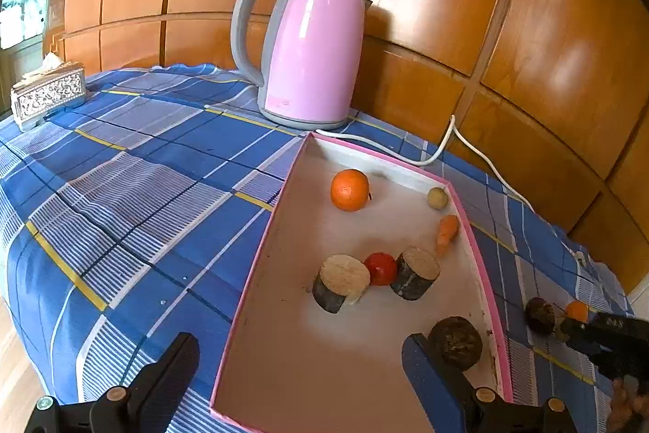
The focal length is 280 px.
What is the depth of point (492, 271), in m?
0.269
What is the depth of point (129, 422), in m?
0.057
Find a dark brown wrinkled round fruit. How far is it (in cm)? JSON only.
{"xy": [456, 341], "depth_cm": 16.1}
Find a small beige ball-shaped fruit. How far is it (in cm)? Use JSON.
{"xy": [438, 198], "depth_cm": 29.5}
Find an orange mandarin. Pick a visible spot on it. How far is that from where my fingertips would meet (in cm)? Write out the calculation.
Where the fingertips would meet: at (298, 328), depth ≈ 13.1 cm
Orange mandarin: at (348, 189), depth ≈ 23.7 cm
Forward = object depth − fingertip depth = 23.7 − 13.1 = 10.6 cm
Right of the fingertips ≈ 4.3 cm
Down from the fingertips ≈ -9.1 cm
Straight-line distance = √(forward² + right² + down²) = √(10.6² + 4.3² + (-9.1)²) = 14.6 cm
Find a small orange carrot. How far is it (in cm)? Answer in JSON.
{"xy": [446, 233], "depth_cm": 25.7}
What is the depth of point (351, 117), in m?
0.445
